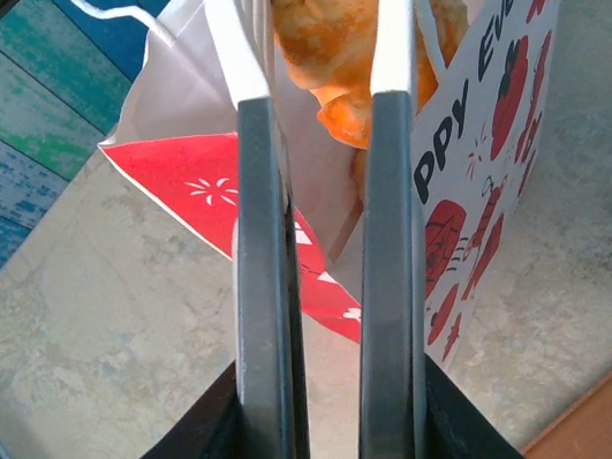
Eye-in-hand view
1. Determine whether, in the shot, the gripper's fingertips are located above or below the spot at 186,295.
Below.
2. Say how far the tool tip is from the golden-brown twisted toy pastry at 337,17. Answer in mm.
Around 91 mm.
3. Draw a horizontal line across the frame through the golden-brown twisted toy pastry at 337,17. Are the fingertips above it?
No.
